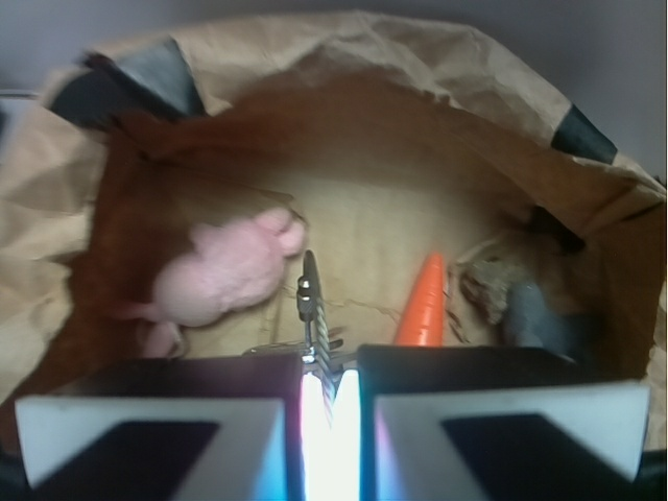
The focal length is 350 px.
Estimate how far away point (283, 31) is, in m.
0.106
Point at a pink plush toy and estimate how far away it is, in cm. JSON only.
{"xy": [233, 270], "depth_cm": 15.9}
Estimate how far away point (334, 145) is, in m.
0.197
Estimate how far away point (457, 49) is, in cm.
11.8
